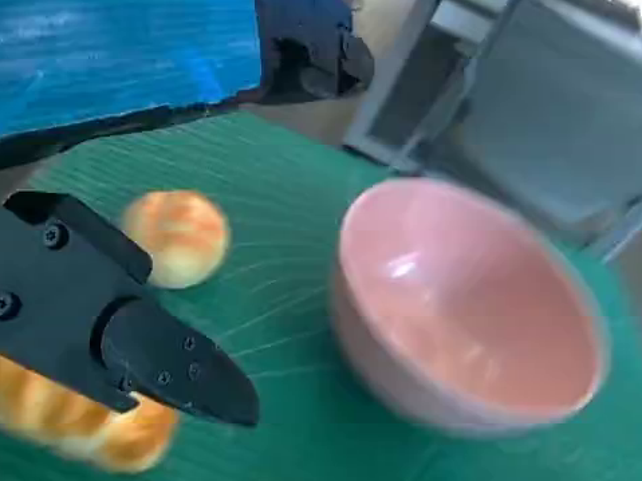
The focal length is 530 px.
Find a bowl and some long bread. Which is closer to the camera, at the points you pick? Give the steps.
Bowl: pixel (467, 314), depth ≈ 43.3 cm
Long bread: pixel (69, 422), depth ≈ 24.8 cm
Comparison: 24.8 < 43.3
Closer: long bread
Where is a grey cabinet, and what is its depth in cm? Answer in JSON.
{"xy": [539, 67], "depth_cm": 98.2}
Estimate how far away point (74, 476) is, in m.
0.287
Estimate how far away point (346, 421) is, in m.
0.360
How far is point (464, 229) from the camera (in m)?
0.434
